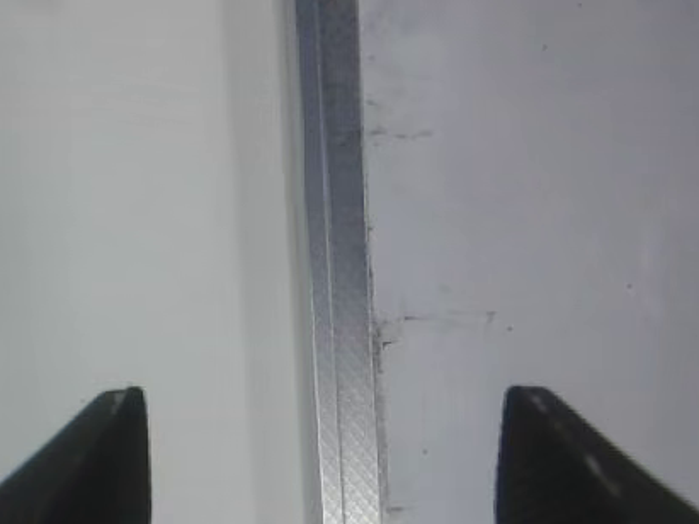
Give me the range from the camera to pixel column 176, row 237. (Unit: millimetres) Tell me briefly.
From where the picture was taken, pixel column 176, row 237 is about 217 mm away.
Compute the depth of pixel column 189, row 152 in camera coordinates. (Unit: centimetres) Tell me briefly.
The range from the camera to pixel column 189, row 152 is 21 cm.
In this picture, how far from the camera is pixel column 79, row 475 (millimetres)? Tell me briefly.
Pixel column 79, row 475 appears at a camera distance of 91 mm.
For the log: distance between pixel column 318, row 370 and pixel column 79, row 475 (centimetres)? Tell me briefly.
Pixel column 79, row 475 lies at a distance from pixel column 318, row 370 of about 14 cm.
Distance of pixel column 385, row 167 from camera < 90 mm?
no
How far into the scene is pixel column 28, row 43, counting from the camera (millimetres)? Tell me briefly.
Seen from the camera, pixel column 28, row 43 lies at a depth of 200 mm.
